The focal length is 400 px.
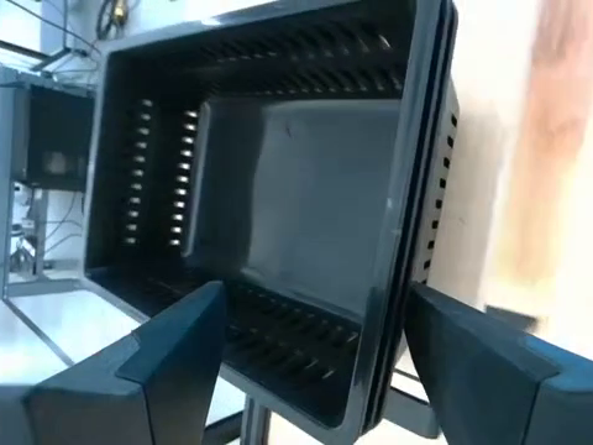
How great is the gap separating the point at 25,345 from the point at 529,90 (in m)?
3.55

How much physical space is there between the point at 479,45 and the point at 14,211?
2.48m

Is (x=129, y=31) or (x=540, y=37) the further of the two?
(x=129, y=31)

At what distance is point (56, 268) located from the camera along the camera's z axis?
2353 millimetres

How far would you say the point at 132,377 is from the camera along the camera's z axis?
57 mm

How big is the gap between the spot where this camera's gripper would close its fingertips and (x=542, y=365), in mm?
58

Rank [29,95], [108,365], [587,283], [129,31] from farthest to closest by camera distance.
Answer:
[129,31], [29,95], [587,283], [108,365]

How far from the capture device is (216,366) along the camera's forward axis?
92 millimetres

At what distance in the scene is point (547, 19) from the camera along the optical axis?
262 mm

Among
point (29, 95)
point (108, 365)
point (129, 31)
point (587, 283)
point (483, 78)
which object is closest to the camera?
point (108, 365)

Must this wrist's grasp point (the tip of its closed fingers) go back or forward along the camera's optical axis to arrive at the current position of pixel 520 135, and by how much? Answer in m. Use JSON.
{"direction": "forward", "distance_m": 0.160}

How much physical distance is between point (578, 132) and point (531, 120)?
2.8cm

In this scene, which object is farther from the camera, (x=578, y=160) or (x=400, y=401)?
(x=400, y=401)

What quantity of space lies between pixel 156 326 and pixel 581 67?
0.29m

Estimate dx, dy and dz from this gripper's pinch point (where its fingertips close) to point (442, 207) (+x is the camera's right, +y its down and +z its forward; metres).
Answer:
(0.102, -0.031, 0.190)

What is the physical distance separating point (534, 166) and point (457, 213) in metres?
0.06

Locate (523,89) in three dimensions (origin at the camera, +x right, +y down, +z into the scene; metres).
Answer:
(0.150, -0.088, 0.269)

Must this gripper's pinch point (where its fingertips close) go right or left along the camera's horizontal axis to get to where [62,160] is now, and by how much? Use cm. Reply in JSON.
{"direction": "left", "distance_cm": 115.0}

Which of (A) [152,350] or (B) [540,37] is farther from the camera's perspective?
(B) [540,37]

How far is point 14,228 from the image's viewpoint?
7.069 ft

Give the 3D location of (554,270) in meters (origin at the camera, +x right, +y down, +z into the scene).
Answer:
(0.162, 0.030, 0.256)

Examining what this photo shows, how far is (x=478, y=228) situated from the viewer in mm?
284

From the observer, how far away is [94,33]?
2264 millimetres

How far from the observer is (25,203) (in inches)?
84.92

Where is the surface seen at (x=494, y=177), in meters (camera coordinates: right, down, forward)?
(0.136, -0.031, 0.279)

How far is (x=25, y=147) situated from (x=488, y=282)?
6.794 ft

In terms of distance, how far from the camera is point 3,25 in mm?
2756
